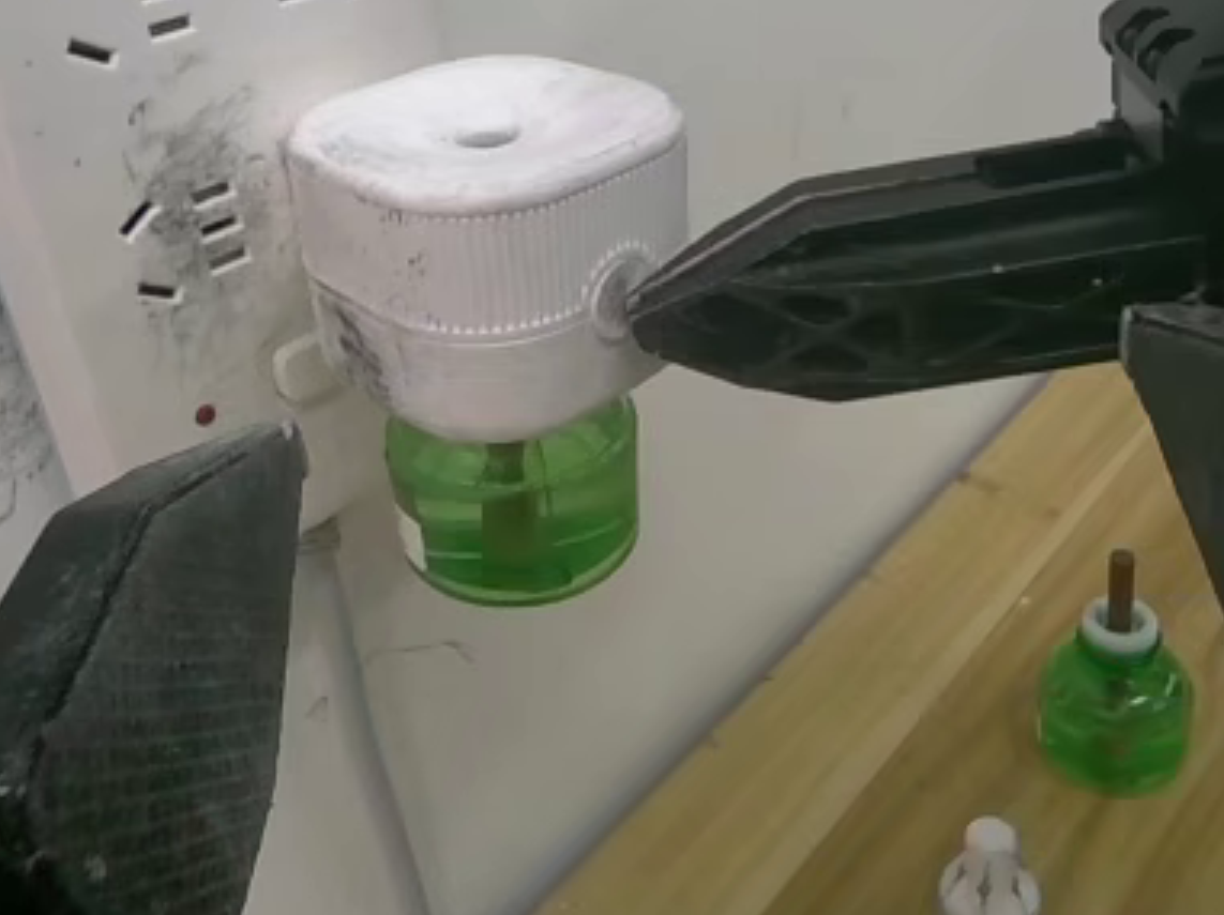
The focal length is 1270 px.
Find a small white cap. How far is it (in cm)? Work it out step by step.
Pixel: (987, 884)
Opposite edges: (939, 890), (1039, 890)
Size in the image = 1039 - 939 = 100 px
Real size ≈ 2.6 cm
Depth = focal length * real size / size in the image = 1270 * 2.6 / 100 = 33.0 cm
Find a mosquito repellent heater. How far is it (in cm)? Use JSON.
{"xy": [486, 203], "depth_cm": 16.4}
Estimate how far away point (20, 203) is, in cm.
18.1
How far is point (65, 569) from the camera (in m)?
0.074
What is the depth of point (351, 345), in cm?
18.5
